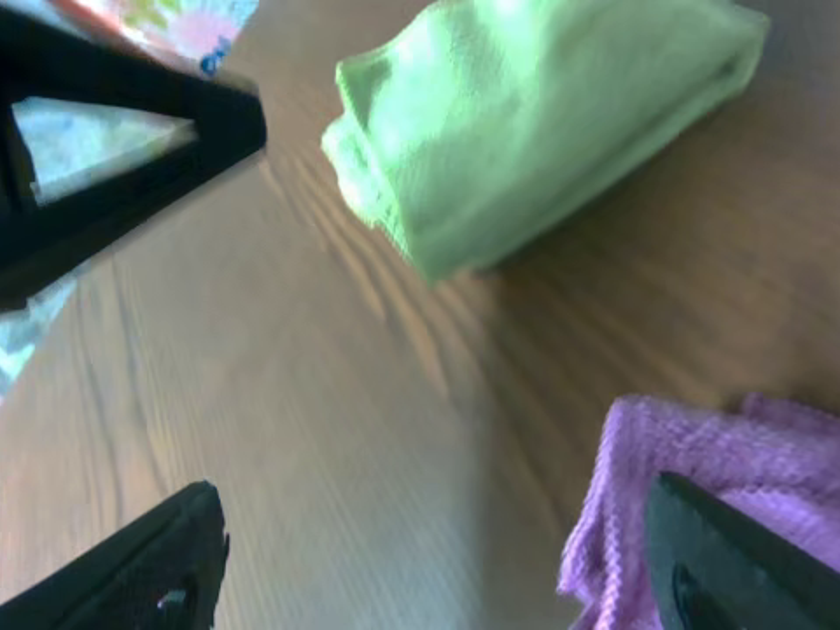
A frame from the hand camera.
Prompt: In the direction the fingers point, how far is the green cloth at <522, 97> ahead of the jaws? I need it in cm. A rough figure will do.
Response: 17 centimeters in the pointing direction.

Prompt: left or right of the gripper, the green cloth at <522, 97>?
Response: Pretty sure it's right.

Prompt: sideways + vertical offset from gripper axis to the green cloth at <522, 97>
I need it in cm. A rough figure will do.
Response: Go 4 centimeters to the right and 6 centimeters up.

